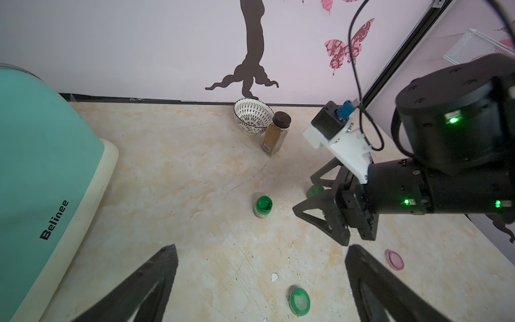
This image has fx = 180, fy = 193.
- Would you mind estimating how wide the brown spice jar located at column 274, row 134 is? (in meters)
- 0.047 m
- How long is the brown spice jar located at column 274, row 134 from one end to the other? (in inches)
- 4.2 in
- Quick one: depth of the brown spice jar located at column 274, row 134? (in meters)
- 0.427 m
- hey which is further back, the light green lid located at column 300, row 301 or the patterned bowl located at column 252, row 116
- the patterned bowl
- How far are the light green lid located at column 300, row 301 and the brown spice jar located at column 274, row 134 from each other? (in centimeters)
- 30.0 cm
